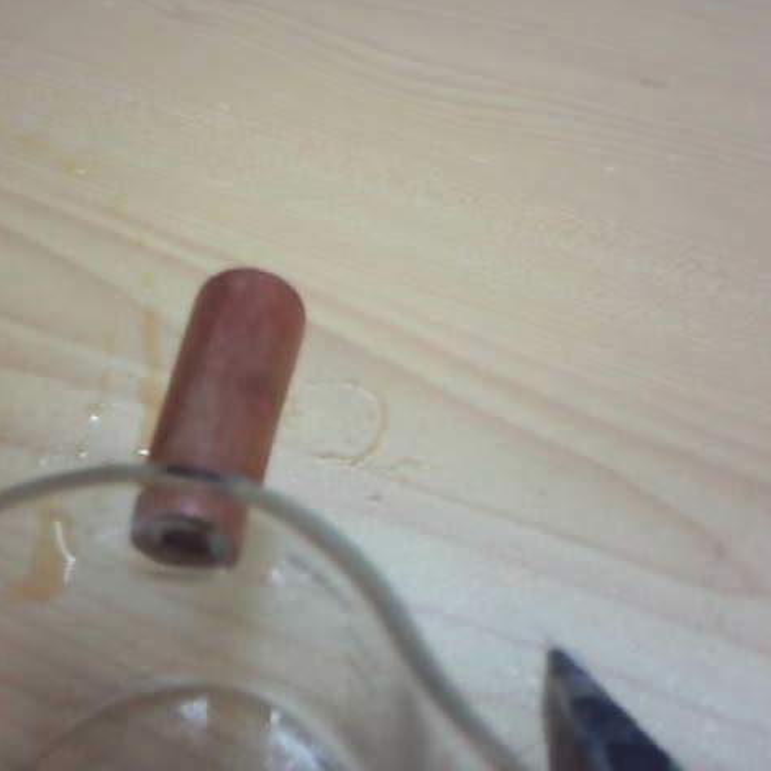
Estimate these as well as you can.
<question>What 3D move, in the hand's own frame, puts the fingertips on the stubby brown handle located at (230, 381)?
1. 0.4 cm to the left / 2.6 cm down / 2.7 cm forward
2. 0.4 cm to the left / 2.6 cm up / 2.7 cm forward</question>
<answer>2.</answer>
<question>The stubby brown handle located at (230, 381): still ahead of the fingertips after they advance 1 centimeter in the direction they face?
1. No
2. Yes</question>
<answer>2.</answer>
